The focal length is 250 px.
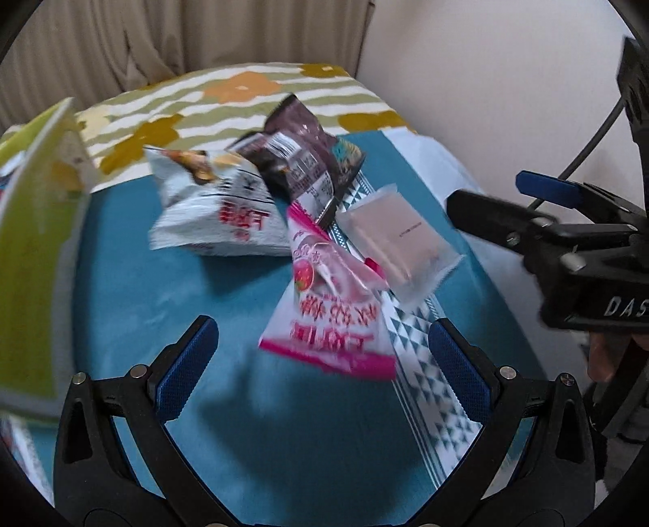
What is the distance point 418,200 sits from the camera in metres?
0.26

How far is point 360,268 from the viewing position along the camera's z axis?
15.0 centimetres

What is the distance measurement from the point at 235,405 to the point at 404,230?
179 mm

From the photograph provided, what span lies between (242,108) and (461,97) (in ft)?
2.27

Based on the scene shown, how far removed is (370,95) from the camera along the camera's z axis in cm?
77.4

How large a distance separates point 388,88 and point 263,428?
1.17 meters

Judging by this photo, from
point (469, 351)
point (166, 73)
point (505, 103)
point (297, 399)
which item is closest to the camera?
point (469, 351)

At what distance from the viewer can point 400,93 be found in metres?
0.85

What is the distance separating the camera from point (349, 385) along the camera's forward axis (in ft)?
0.50

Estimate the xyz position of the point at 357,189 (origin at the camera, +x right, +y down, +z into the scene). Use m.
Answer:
(0.036, -0.062, 0.256)

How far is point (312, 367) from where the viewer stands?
0.16 meters

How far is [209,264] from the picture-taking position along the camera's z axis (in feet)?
0.61

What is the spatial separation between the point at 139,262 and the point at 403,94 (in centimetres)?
103.9

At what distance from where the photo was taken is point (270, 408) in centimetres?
13.7

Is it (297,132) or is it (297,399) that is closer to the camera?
(297,399)

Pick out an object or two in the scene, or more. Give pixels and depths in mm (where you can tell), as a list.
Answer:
- teal cloth [134, 276]: 166 mm
- dark brown packet [300, 154]: 180 mm
- white bag [211, 215]: 128 mm
- pink packet [333, 308]: 145 mm
- green box [29, 251]
- clear-wrapped beige bar [400, 243]

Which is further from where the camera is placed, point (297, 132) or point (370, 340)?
point (297, 132)

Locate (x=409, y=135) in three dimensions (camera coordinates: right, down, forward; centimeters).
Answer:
(12.3, -16.4, 32.0)
